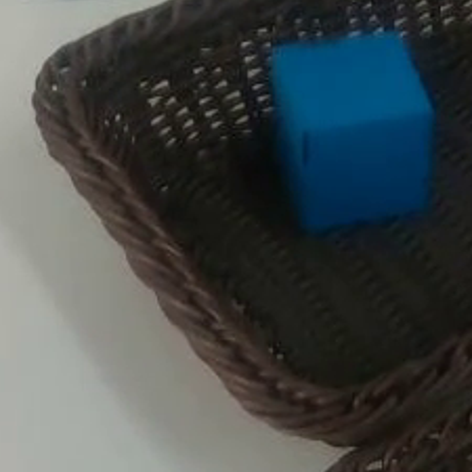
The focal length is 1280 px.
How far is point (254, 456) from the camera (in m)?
0.47
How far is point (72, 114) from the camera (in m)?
0.45
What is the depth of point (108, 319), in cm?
49.4
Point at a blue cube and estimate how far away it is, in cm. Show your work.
Pixel: (353, 129)
Edges: (343, 39), (368, 222)
Size in pixels = sqrt((368 - 343)^2 + (222 - 39)^2) = 185 px
Real size ≈ 6.8 cm
Distance = focal length * real size / size in pixels = 1280 * 6.8 / 185 = 47.0 cm
